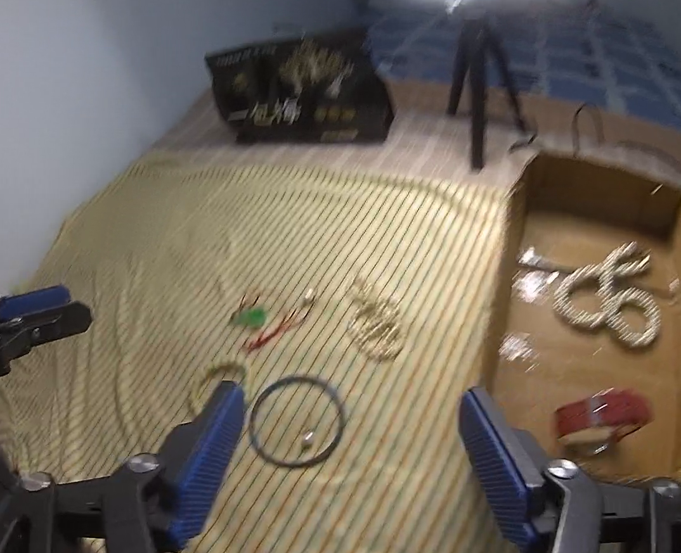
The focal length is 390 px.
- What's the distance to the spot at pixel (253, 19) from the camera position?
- Roughly 730mm.
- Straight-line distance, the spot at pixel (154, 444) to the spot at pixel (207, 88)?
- Approximately 682mm.
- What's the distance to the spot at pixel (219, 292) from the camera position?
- That's 362mm.
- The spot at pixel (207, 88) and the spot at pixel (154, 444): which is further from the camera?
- It's the spot at pixel (207, 88).
